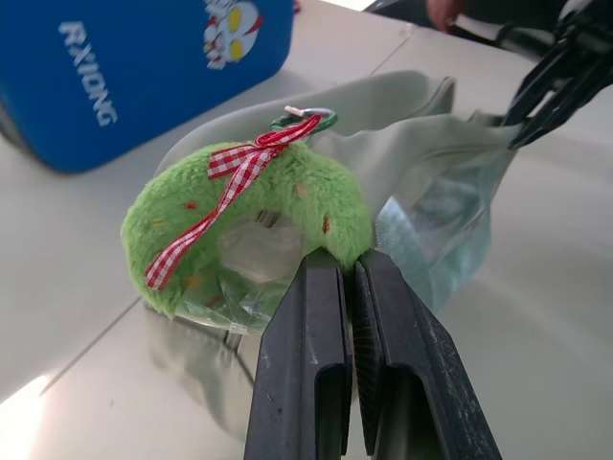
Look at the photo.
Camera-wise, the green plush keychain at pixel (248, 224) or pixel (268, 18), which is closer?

the green plush keychain at pixel (248, 224)

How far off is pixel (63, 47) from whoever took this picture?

approximately 29.1 cm

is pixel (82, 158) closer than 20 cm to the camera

no

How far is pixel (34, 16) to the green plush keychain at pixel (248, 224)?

approximately 28.4 cm

